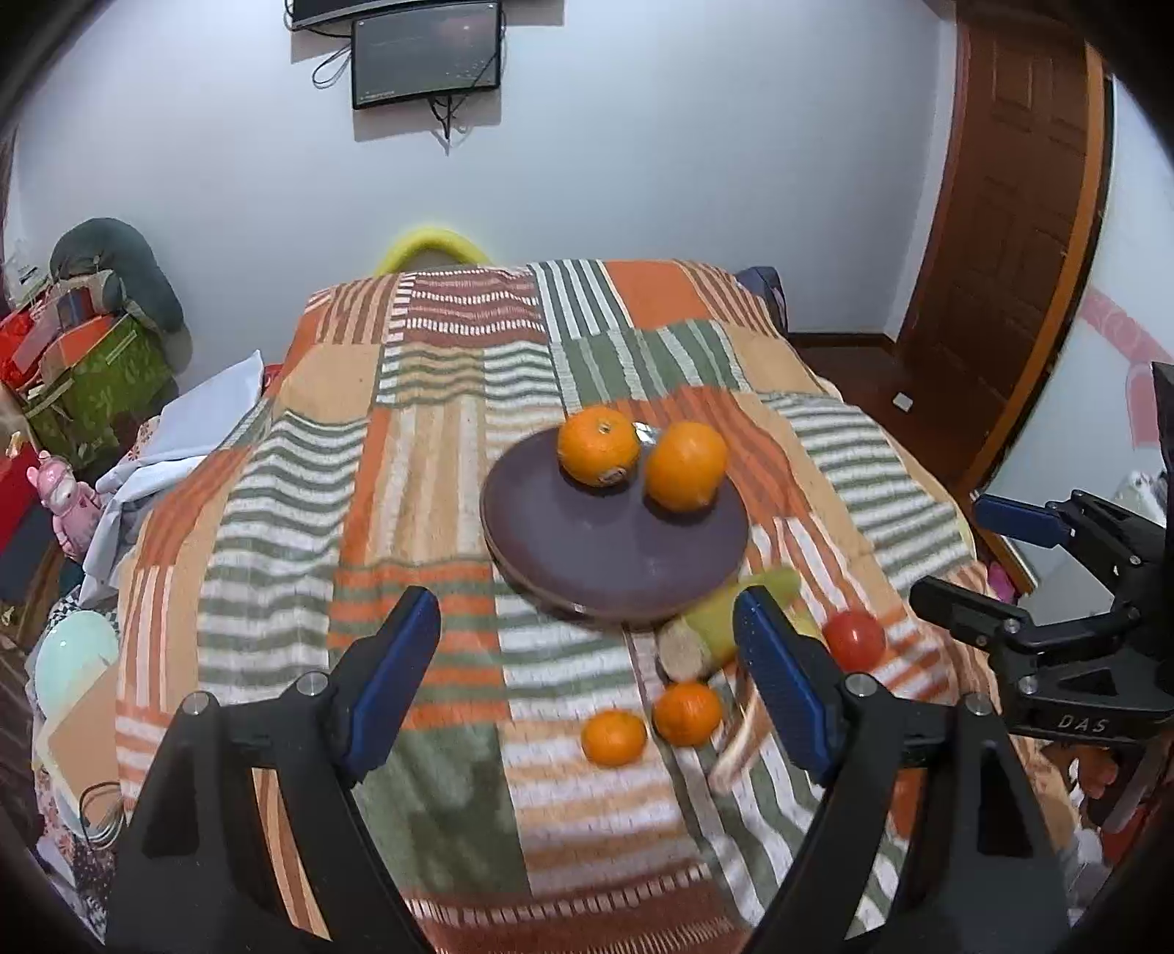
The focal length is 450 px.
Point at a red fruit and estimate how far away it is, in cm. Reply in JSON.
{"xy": [853, 637], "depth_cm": 23.0}
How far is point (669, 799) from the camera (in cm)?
18.4
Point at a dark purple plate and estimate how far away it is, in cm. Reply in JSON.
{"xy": [605, 555], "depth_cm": 30.0}
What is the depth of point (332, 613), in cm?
24.6
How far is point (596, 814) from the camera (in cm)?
17.8
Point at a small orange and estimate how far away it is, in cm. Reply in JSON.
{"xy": [596, 439], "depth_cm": 32.8}
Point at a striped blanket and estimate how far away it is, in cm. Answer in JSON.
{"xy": [340, 494], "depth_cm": 31.9}
